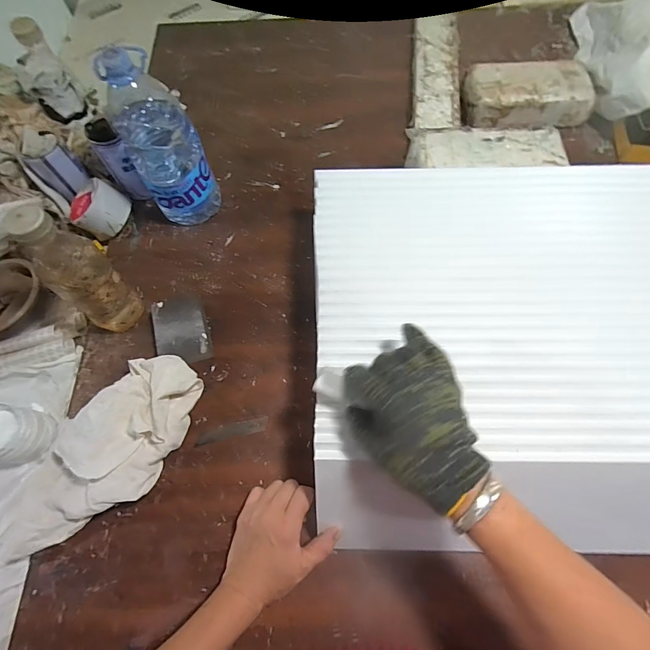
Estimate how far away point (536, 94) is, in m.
0.676
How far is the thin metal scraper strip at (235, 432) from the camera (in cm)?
50.8
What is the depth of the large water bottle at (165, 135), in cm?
56.3
